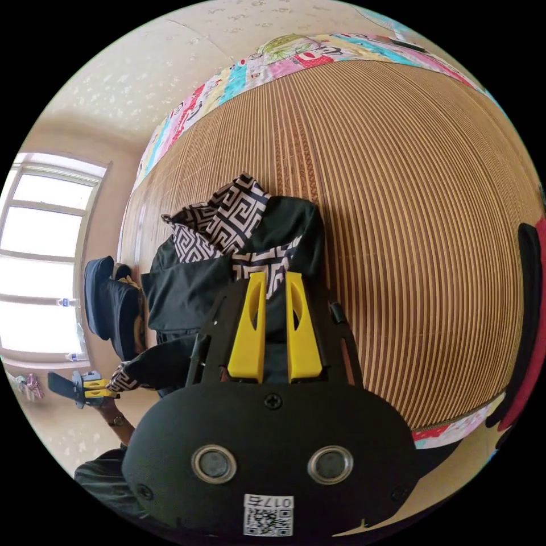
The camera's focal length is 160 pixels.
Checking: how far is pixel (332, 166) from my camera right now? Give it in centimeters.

19.3 centimeters

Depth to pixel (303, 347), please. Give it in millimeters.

68 millimeters

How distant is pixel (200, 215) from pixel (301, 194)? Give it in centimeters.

20.9 centimeters

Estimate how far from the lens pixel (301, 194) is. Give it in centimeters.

21.5 centimeters

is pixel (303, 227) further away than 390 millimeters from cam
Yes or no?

No

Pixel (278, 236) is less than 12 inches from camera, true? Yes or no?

Yes

